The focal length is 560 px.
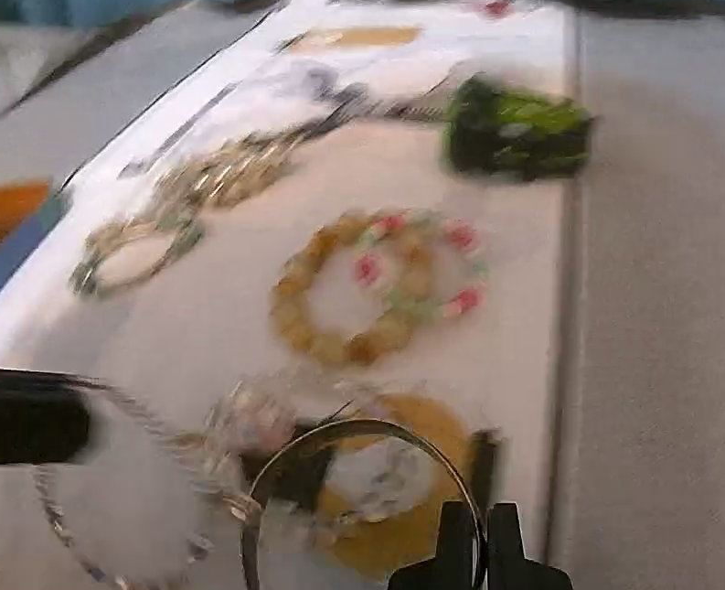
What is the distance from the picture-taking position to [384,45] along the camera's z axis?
1.394ft

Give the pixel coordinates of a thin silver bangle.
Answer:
(308, 449)

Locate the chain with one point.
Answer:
(143, 422)

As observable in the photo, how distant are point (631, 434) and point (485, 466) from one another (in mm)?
44

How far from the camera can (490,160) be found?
237 mm

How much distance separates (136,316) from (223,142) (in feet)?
0.484

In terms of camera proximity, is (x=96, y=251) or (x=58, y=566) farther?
(x=96, y=251)

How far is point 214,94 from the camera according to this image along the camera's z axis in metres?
0.403

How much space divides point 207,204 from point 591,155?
191 mm

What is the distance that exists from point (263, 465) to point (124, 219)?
0.183 m

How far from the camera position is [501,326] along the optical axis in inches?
7.16

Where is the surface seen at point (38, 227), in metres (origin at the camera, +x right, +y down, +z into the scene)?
(-0.193, -0.045, 0.293)

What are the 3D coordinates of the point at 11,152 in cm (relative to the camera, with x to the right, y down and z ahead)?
(-33.4, -14.1, 44.4)

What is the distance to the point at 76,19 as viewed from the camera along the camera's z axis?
0.625 m

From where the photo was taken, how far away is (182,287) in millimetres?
227

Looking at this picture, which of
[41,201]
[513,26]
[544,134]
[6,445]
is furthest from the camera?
[513,26]

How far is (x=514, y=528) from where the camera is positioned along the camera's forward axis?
102 mm

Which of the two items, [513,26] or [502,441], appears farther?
[513,26]

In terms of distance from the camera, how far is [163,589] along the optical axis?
0.439 ft

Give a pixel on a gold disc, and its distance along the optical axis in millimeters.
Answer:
(422, 481), 145 millimeters
